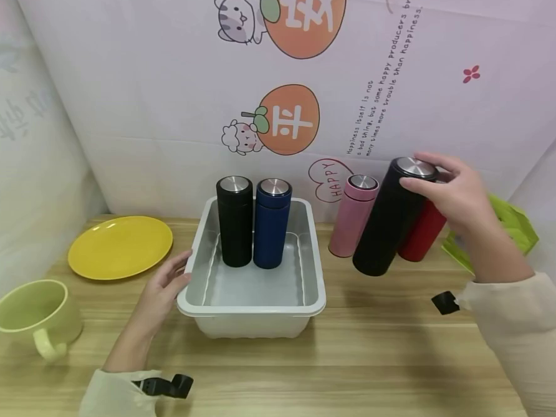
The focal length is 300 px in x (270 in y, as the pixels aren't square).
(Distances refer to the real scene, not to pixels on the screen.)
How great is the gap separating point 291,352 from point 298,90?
0.520 m

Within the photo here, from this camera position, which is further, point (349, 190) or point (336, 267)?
point (336, 267)

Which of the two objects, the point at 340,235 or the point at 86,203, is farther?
the point at 86,203

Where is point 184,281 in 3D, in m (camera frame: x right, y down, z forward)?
(-0.133, 0.116, 0.433)

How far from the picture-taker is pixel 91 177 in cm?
70.2

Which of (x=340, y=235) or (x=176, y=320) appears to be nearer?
(x=176, y=320)

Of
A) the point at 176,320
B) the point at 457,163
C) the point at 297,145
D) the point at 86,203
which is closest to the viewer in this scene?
the point at 457,163

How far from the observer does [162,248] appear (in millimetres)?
646

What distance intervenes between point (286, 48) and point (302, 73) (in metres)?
0.053

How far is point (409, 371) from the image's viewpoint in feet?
1.574

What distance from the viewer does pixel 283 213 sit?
0.559m

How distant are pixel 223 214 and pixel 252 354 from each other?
274 mm

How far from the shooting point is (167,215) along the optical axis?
758 millimetres

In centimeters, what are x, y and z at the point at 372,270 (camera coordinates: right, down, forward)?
(16.6, 12.0, 51.2)

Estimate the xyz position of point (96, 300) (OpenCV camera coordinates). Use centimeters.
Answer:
(-34.6, 19.5, 58.8)

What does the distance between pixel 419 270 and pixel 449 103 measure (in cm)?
40.2

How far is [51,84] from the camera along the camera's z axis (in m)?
0.566

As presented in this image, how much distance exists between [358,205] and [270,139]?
0.772ft

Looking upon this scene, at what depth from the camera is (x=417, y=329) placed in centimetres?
54.5

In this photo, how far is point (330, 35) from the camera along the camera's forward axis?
0.473 m

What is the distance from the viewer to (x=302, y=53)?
0.494 metres

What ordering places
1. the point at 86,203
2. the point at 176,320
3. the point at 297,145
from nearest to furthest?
the point at 176,320 < the point at 297,145 < the point at 86,203

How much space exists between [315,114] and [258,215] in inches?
9.75
